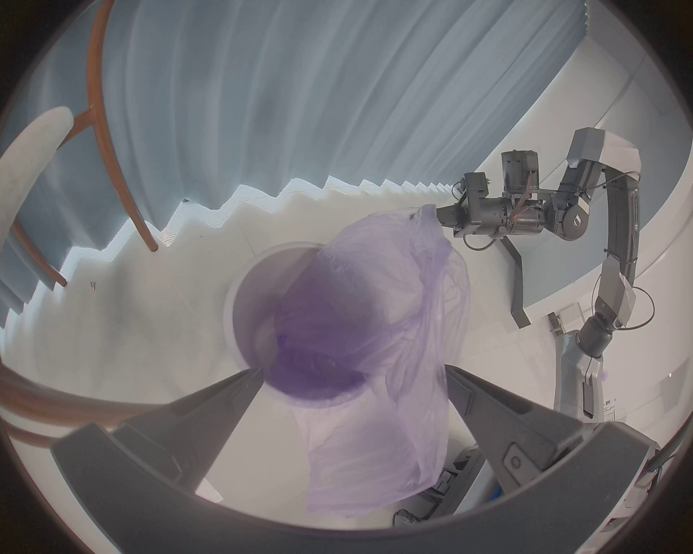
> For this image, determine the depth of the spot at pixel (422, 149). I need it in inches.
around 33.4 inches
> camera to the spot at pixel (498, 328) longer than camera to the spot at pixel (194, 253)? Yes or no?
yes
> How far off is the spot at pixel (510, 320) from whoever took this picture, in inches?
around 37.7 inches
